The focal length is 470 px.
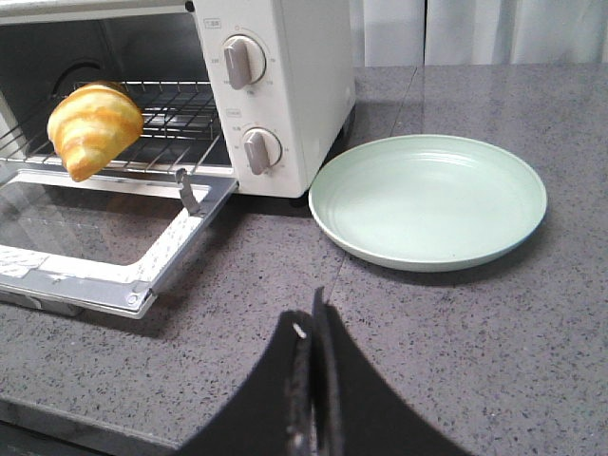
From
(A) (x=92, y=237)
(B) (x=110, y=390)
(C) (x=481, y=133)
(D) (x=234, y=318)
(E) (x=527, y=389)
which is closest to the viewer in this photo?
(E) (x=527, y=389)

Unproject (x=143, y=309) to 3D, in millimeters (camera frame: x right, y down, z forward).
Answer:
(-108, 63, 323)

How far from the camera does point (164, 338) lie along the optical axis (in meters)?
0.341

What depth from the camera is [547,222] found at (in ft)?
1.282

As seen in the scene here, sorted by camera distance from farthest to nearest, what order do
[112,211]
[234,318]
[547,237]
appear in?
[112,211] → [547,237] → [234,318]

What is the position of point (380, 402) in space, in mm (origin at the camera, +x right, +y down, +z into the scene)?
(12, 29, 74)

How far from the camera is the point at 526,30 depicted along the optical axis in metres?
0.648

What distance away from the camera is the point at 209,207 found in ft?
1.312

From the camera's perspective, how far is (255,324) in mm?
341

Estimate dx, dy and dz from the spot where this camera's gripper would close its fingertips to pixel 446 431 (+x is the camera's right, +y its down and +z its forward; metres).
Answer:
(0.078, 0.087, 0.145)

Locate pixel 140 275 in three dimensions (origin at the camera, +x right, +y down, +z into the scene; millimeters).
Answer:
(-118, 42, 343)

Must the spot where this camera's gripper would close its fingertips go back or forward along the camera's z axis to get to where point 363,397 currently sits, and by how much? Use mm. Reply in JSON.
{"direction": "back", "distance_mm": 42}

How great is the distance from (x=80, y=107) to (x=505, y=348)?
38.1 centimetres

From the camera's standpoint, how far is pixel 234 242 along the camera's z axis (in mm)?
422

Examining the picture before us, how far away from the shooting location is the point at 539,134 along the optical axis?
20.02 inches

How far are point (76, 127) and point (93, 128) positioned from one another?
1.4cm

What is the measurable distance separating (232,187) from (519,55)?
48.8 centimetres

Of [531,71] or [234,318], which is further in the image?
[531,71]

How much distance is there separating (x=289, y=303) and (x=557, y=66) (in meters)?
0.540

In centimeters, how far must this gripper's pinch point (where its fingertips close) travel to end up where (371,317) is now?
22.5

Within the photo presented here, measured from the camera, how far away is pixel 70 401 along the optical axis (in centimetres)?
30.8

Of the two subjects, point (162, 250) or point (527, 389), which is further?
point (162, 250)

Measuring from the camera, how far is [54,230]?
0.474m

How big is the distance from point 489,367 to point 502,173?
201mm

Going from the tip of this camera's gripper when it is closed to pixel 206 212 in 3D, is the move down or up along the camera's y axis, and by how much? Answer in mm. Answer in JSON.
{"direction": "up", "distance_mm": 36}

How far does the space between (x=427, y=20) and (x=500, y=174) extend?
34.7cm
